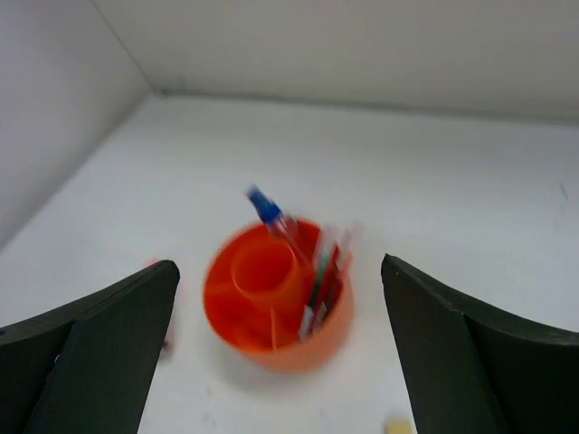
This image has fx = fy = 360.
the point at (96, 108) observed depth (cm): 78
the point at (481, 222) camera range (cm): 42
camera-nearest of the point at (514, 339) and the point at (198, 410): point at (514, 339)
